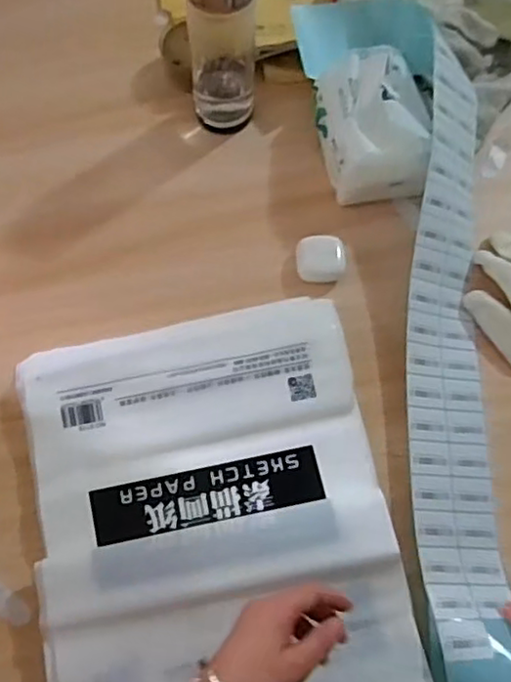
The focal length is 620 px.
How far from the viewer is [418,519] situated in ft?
1.793

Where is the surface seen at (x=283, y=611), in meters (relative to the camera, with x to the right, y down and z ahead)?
(0.019, 0.184, 0.413)

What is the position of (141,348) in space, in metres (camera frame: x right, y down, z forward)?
(-0.111, 0.008, 0.600)

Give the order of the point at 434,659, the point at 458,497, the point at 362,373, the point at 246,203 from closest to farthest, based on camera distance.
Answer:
the point at 434,659 → the point at 458,497 → the point at 362,373 → the point at 246,203

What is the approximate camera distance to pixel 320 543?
0.514m

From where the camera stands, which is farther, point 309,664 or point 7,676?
point 7,676

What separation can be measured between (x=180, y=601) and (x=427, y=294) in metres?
0.370

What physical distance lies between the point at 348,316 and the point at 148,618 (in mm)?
343

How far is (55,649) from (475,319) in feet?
1.603

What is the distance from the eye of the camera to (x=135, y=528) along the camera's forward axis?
1.748 feet

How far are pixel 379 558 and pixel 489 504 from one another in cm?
12.6

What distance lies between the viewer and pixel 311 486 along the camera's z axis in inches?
21.60

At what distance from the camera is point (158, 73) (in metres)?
0.732

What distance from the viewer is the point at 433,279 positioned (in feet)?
2.052

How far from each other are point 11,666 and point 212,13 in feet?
1.984

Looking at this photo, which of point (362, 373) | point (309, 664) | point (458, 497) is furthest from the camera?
point (362, 373)

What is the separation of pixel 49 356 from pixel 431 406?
368 mm

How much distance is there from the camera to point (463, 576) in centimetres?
52.9

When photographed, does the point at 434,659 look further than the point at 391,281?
No

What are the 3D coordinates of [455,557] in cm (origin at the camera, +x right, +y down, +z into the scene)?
(17.5, 19.0, 53.9)

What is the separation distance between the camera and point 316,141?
0.704 m

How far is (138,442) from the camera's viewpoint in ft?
1.840

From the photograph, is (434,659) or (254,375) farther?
(254,375)
